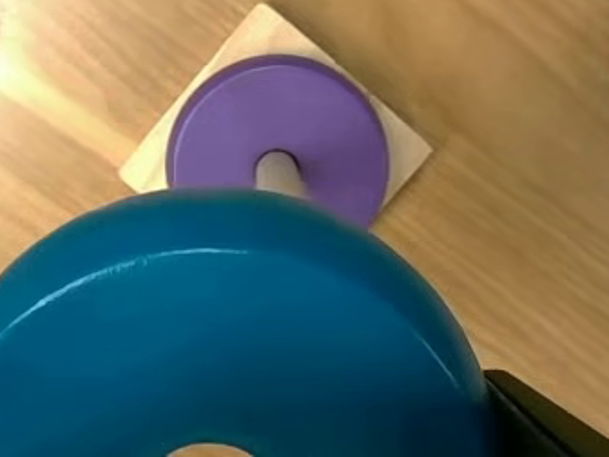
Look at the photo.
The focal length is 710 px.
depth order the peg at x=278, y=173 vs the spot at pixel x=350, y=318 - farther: The peg at x=278, y=173.
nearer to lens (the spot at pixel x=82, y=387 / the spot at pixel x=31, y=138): The spot at pixel x=82, y=387.
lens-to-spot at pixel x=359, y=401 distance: 81 mm.
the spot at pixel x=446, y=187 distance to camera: 290 mm.
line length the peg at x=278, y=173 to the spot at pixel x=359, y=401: 143 mm.
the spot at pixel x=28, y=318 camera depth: 73 mm.
